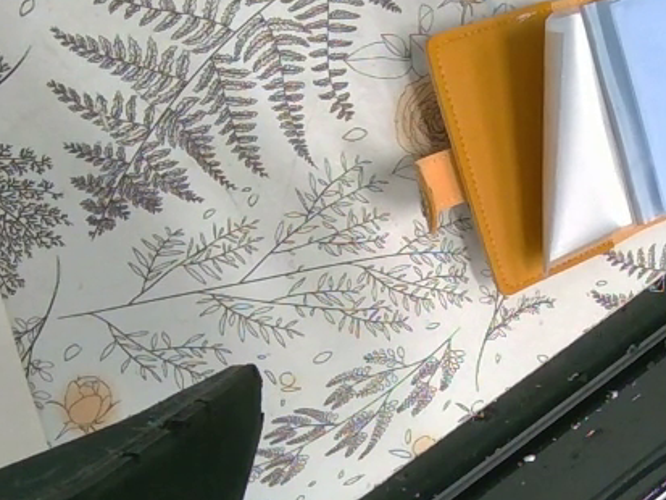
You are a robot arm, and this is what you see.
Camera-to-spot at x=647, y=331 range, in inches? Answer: Roughly 12.0 inches
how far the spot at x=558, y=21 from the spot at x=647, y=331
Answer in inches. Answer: Roughly 5.8 inches
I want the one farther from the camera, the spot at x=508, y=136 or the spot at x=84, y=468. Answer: The spot at x=508, y=136
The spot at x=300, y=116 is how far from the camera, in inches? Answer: Roughly 10.7 inches
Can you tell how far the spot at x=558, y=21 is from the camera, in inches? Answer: Roughly 10.3 inches
